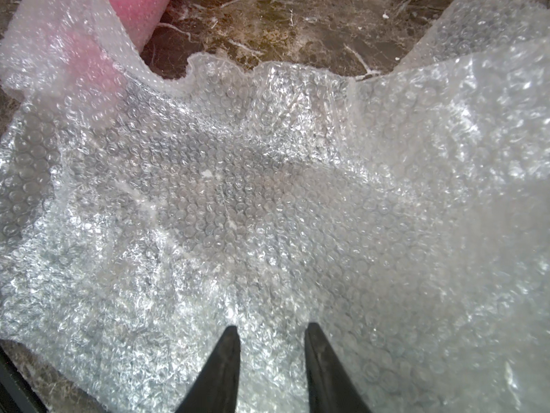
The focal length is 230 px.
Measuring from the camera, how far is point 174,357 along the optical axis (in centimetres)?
18.0

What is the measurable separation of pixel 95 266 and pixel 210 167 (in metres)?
0.132

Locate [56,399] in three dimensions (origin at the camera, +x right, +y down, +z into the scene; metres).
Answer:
(-0.174, 0.143, 0.182)

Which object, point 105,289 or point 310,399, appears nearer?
point 310,399

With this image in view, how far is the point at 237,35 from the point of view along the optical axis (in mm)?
270

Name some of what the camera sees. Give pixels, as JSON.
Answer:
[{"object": "pink glass", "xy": [85, 60]}]

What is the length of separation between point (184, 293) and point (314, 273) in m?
0.109

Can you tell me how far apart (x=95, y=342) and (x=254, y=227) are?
0.516 feet

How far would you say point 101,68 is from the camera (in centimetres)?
21.0

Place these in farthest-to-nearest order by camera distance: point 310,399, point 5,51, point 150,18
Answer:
point 150,18 > point 5,51 > point 310,399

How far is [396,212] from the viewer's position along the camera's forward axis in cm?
17.1

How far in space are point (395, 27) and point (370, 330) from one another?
0.283m

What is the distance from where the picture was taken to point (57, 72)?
189mm

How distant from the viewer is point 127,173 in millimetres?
229

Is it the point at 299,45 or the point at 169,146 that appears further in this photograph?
the point at 299,45

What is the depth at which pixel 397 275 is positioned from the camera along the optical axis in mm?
167

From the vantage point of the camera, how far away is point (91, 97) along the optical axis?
0.688ft

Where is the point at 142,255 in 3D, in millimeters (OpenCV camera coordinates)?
(-118, 40, 204)
